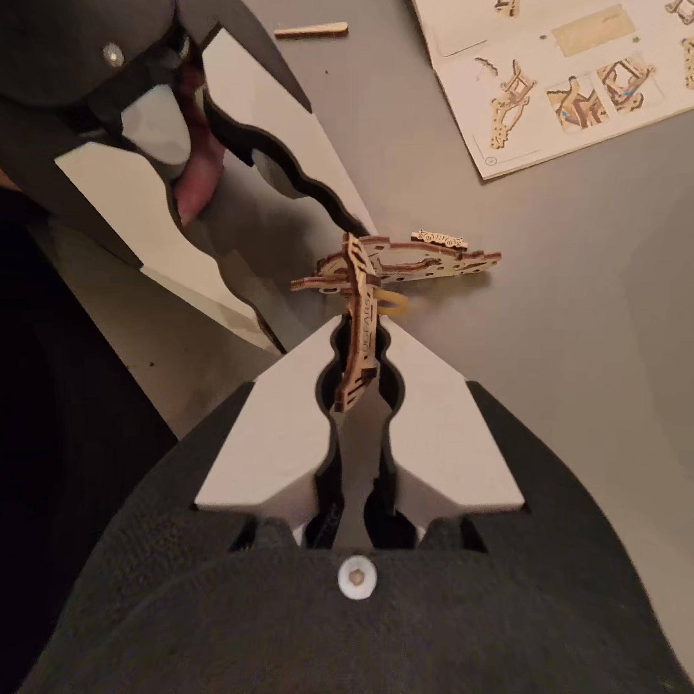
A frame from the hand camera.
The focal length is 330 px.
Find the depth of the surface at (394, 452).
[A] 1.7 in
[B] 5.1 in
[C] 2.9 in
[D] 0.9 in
[C] 2.9 in
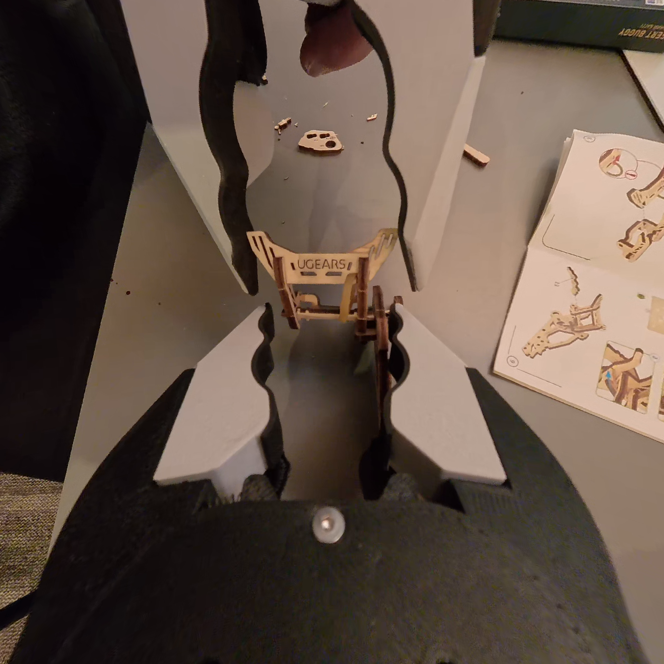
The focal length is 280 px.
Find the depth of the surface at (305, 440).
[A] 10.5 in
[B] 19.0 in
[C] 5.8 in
[C] 5.8 in
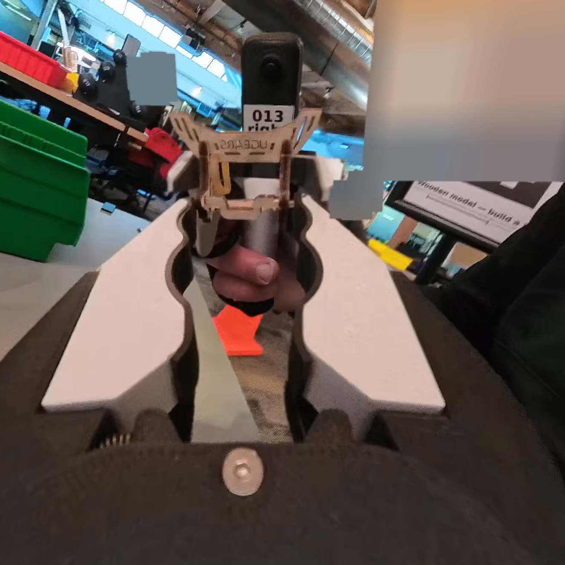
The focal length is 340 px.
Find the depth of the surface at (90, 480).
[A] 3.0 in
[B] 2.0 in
[B] 2.0 in
